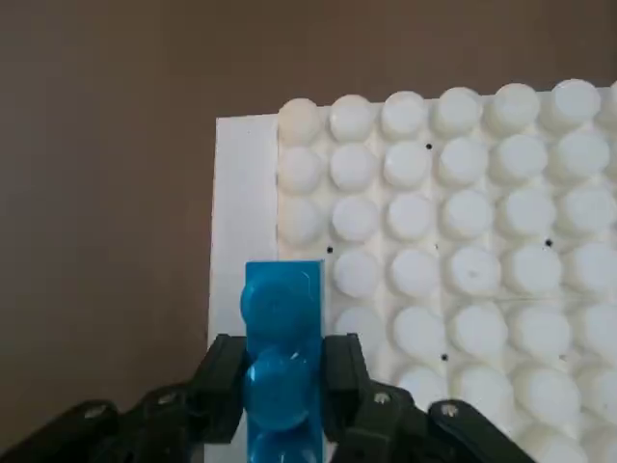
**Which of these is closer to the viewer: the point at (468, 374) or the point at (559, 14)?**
the point at (468, 374)

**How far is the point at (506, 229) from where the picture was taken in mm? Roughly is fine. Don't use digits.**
two hundred five millimetres

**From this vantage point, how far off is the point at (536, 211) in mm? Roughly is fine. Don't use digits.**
two hundred one millimetres

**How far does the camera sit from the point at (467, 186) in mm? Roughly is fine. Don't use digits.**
two hundred thirteen millimetres

